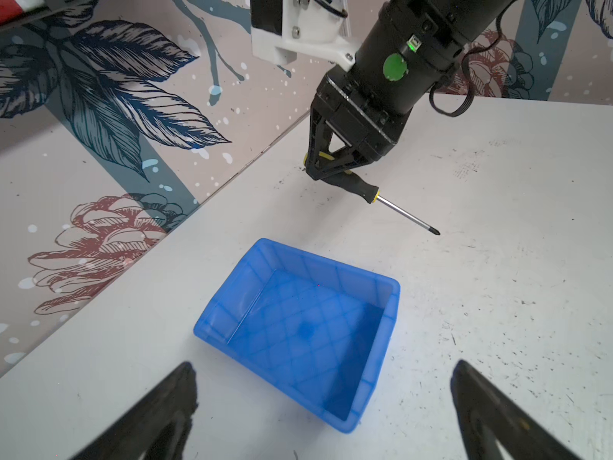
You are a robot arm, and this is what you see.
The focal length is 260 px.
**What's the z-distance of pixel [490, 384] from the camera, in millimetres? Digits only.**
77

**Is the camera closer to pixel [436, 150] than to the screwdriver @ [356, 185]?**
No

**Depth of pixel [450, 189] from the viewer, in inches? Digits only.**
15.6

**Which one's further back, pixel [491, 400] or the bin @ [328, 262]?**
bin @ [328, 262]

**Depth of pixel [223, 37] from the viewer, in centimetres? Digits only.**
53.2

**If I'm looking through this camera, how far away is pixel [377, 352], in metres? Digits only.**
0.222

